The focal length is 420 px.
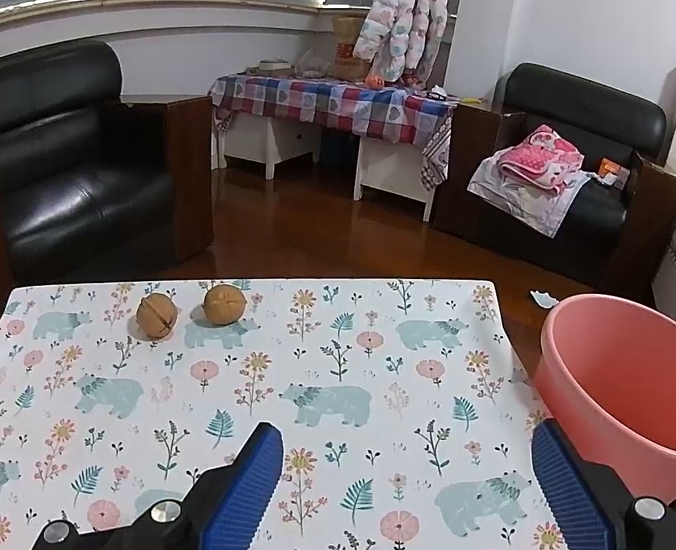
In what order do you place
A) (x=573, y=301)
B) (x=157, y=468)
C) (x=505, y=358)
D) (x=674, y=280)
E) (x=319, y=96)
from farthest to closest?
(x=319, y=96)
(x=674, y=280)
(x=573, y=301)
(x=505, y=358)
(x=157, y=468)

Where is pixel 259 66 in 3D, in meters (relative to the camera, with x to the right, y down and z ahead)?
(-0.480, -1.174, 2.143)

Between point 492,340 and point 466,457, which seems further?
point 492,340

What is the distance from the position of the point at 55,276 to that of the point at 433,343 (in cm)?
99.2

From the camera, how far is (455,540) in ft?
0.65

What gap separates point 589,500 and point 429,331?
0.30 metres

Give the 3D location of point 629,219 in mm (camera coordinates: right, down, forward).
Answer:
(1014, -226, 1216)

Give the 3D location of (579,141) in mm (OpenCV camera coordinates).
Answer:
(1039, -627, 1572)

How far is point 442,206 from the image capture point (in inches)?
65.01

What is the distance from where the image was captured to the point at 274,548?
19.2 centimetres

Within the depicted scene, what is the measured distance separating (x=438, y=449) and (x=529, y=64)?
2.09 metres

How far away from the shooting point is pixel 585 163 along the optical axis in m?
1.52

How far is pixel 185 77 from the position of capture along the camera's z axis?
6.048ft

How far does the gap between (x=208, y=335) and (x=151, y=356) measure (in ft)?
0.17

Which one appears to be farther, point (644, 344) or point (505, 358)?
point (644, 344)

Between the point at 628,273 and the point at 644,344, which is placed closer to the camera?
the point at 644,344

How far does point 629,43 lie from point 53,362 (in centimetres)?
235.1

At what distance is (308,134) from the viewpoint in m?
2.27

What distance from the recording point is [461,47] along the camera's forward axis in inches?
73.79

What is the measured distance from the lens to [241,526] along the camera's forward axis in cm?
8.3

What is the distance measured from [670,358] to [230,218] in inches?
64.18

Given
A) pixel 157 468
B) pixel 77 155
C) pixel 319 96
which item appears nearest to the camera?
pixel 157 468

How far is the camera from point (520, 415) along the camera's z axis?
0.28 m
